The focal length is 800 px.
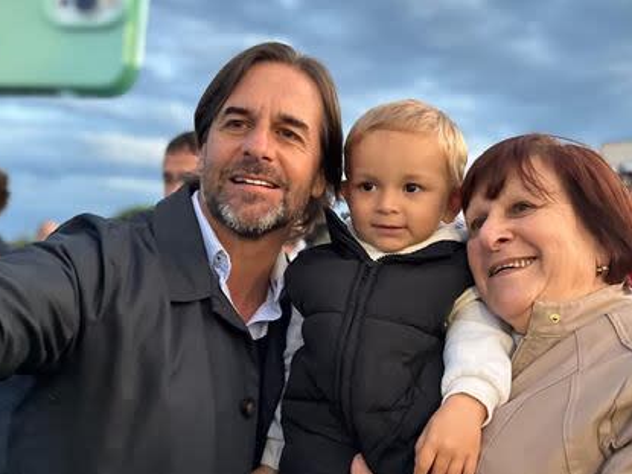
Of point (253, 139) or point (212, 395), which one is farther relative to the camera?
point (253, 139)

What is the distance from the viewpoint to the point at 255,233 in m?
2.23

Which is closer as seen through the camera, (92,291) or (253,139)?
(92,291)

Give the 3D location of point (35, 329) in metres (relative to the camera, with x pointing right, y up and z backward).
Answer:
(-0.55, -0.18, -1.61)

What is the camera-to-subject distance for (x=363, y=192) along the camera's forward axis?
229 cm

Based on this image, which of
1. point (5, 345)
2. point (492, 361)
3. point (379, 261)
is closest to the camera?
point (5, 345)

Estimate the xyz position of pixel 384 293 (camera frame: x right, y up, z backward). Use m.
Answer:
(0.18, -0.15, -2.04)

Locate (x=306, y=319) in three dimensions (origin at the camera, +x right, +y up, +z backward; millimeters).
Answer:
(-22, -215, -2075)

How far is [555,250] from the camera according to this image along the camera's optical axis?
1778mm

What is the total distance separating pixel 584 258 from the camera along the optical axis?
1.81 meters

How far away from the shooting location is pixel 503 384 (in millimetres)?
1718

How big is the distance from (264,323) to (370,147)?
23.3 inches

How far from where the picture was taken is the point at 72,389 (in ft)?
6.05

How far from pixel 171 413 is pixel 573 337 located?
92 cm

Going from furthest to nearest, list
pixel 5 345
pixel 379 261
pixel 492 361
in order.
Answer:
pixel 379 261 → pixel 492 361 → pixel 5 345

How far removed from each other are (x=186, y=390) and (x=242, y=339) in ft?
0.75

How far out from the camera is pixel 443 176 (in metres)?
2.28

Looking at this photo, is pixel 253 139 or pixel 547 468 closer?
pixel 547 468

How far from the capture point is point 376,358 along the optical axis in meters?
1.93

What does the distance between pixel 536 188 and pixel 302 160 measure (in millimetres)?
785

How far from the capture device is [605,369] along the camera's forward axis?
62.9 inches

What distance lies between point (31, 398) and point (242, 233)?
686 millimetres

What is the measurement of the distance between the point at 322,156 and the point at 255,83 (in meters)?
0.30
